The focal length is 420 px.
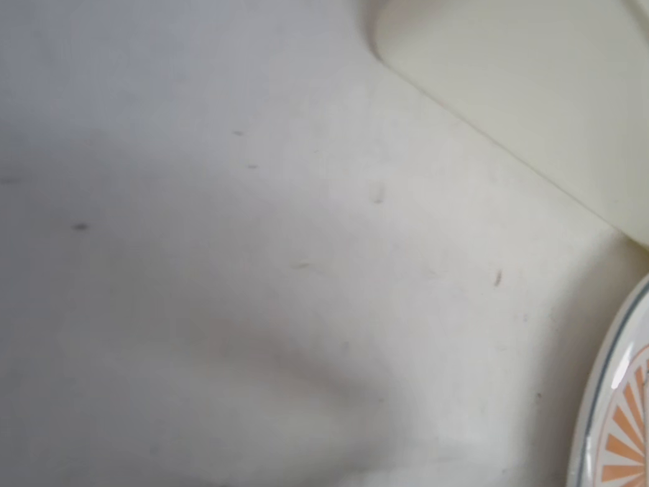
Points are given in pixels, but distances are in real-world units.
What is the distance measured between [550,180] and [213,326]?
132mm

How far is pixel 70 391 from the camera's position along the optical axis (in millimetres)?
79

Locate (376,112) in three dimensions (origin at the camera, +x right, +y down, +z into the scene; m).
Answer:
(0.014, -0.033, 0.116)

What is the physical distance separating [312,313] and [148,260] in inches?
1.57

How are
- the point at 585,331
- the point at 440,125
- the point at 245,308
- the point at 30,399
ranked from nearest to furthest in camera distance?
the point at 30,399
the point at 245,308
the point at 440,125
the point at 585,331

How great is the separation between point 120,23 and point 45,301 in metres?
0.053

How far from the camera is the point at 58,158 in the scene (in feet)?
0.267

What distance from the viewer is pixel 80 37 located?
85 millimetres

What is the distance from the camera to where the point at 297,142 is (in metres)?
0.105

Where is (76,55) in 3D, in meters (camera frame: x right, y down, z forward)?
(-0.047, -0.033, 0.084)

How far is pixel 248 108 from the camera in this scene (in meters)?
0.100

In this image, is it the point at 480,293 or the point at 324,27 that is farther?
the point at 480,293

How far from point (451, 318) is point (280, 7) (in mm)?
93

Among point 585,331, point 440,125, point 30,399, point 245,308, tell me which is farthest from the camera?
point 585,331

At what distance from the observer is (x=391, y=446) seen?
115 mm

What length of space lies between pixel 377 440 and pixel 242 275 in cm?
5.8

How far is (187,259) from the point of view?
0.092 meters

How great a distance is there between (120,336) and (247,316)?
27mm

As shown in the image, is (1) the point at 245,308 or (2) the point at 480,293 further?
(2) the point at 480,293

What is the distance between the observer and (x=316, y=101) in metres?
0.108

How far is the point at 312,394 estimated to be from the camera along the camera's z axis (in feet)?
0.341

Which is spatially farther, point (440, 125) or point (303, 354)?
point (440, 125)

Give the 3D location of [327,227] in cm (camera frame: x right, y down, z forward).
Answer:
(0.1, -0.3, 10.8)
